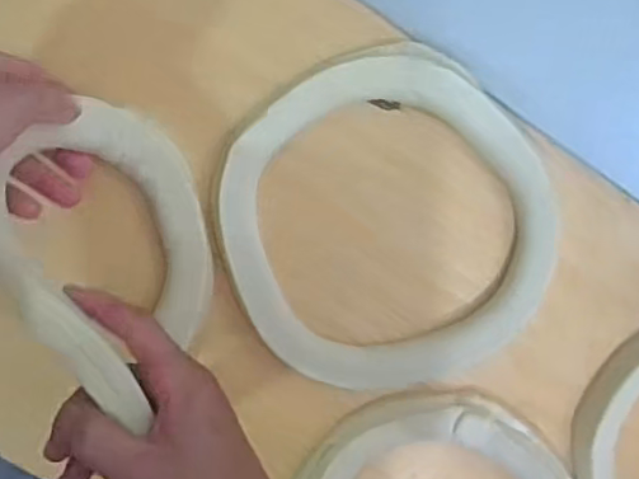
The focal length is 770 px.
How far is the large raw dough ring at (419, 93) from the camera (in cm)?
53.8
